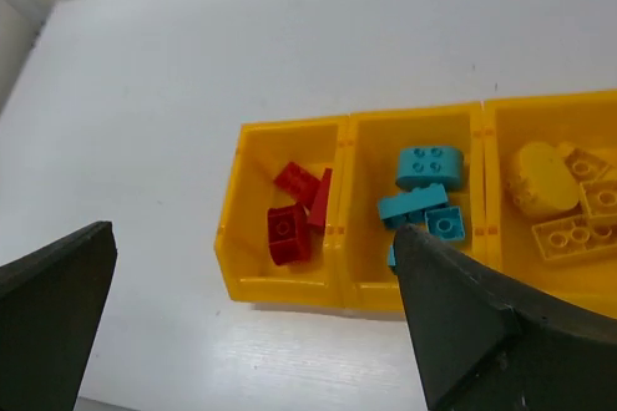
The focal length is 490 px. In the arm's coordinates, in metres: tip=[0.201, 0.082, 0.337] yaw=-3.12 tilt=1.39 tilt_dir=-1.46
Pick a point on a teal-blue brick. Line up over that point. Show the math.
Teal-blue brick: pixel (425, 166)
Going straight down, the gripper lands at: (434, 367)
Offset right in the picture ≈ 0.024 m
Offset up in the picture ≈ 0.172 m
Picture right, in the arm's axes = (cos(yaw), sin(yaw)) = (cos(-3.12), sin(-3.12)) = (-1.000, -0.022)
Picture up, in the arm's axes = (-sin(yaw), cos(yaw)) = (0.022, -1.000)
Move = offset right × picture right + offset up × picture up = 0.024 × (-1.000, -0.022) + 0.172 × (0.022, -1.000) = (-0.020, -0.173) m
New position = tip + move = (0.201, 0.082) + (-0.020, -0.173) = (0.181, -0.091) m
Distance to move = √((-0.020)² + (-0.173)²) = 0.174 m
Lined up before moving (within 0.02 m)? 0.174 ≥ 0.02, so no
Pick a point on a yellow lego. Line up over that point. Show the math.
Yellow lego: pixel (566, 240)
Going straight down, the gripper lands at: (434, 367)
Offset right in the picture ≈ 0.122 m
Offset up in the picture ≈ 0.088 m
Picture right, in the arm's axes = (cos(yaw), sin(yaw)) = (cos(-3.12), sin(-3.12)) = (-1.000, -0.022)
Picture up, in the arm's axes = (-sin(yaw), cos(yaw)) = (0.022, -1.000)
Move = offset right × picture right + offset up × picture up = 0.122 × (-1.000, -0.022) + 0.088 × (0.022, -1.000) = (-0.120, -0.091) m
New position = tip + move = (0.201, 0.082) + (-0.120, -0.091) = (0.081, -0.009) m
Distance to move = √((-0.120)² + (-0.091)²) = 0.151 m
Lined up before moving (within 0.02 m)? 0.151 ≥ 0.02, so no
